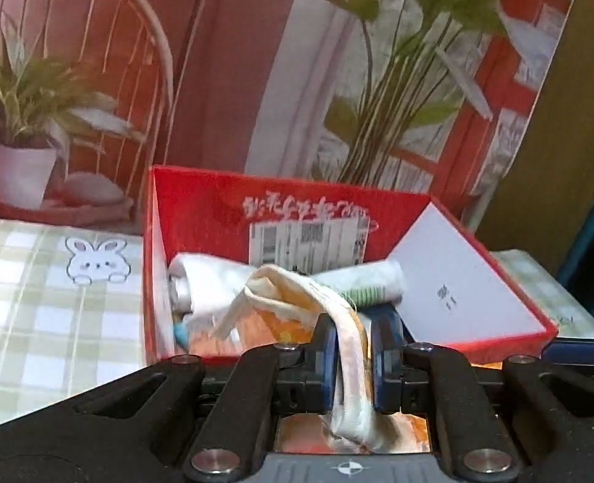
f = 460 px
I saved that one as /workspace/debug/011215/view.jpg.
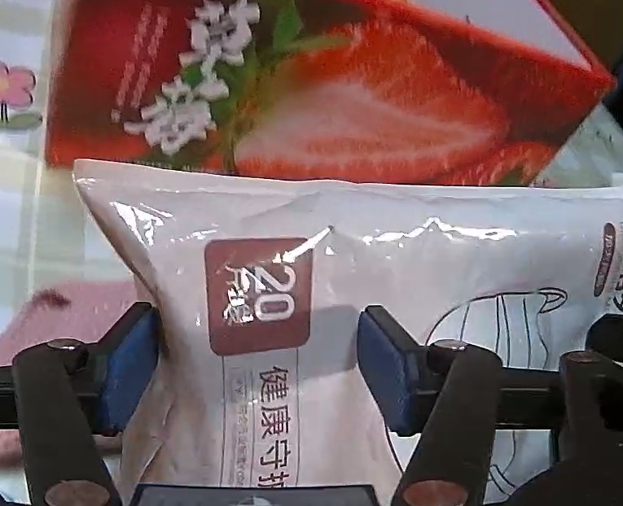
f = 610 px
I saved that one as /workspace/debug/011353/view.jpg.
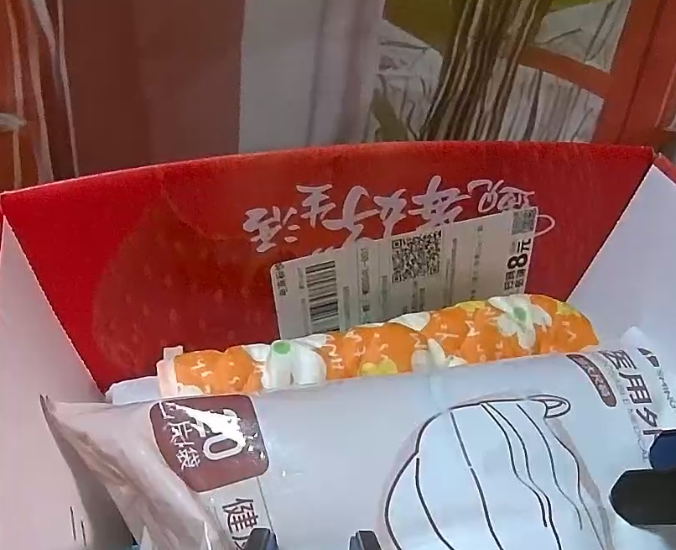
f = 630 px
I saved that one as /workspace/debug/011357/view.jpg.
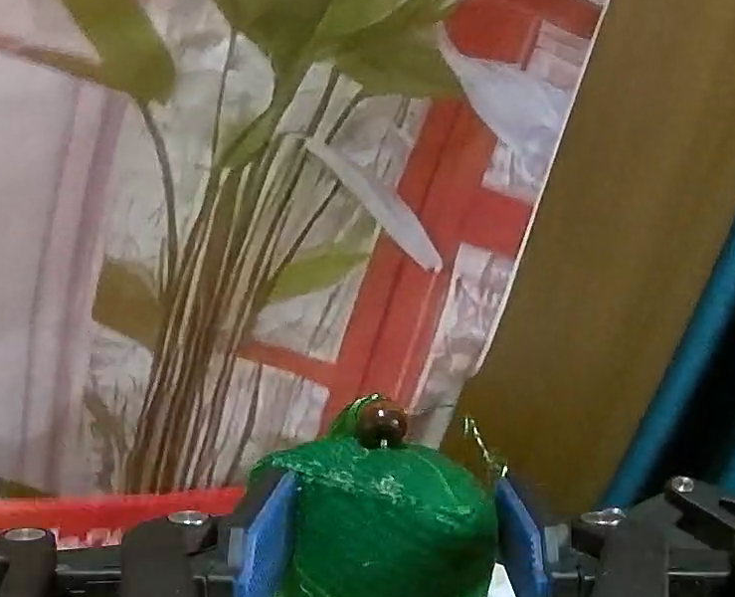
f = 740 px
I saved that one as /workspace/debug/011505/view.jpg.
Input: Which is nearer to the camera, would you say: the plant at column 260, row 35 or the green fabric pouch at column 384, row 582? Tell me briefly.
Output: Going with the green fabric pouch.
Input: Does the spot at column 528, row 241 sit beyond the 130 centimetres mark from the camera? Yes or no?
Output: no
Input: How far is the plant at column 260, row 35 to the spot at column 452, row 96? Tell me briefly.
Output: Looks like 13.4 centimetres.
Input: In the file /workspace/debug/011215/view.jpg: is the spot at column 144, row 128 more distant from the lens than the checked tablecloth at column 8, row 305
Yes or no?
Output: yes
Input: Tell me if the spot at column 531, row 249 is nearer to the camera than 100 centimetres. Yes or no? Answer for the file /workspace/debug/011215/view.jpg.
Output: yes
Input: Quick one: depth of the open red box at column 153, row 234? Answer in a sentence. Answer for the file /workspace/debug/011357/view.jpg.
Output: It's roughly 22.2 centimetres from the lens.
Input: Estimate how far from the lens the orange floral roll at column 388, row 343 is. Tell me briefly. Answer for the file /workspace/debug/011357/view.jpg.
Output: Roughly 23.0 centimetres.
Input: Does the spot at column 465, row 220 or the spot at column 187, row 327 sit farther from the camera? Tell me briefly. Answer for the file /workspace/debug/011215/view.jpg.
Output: Farther: the spot at column 465, row 220
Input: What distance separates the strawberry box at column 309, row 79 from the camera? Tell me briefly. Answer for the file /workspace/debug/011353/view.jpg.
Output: 26.2 centimetres from the camera.
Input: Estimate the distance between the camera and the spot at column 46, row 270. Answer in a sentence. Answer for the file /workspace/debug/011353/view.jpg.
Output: I'd say 23.8 centimetres.
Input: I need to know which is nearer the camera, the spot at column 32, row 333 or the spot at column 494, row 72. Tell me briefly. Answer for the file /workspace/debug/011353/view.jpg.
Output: The spot at column 32, row 333, it seems.
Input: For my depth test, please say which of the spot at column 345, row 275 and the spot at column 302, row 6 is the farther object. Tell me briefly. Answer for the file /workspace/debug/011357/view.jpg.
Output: The spot at column 302, row 6, I'd say.
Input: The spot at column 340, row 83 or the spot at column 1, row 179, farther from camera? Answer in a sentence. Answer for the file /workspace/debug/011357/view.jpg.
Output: It's the spot at column 340, row 83.
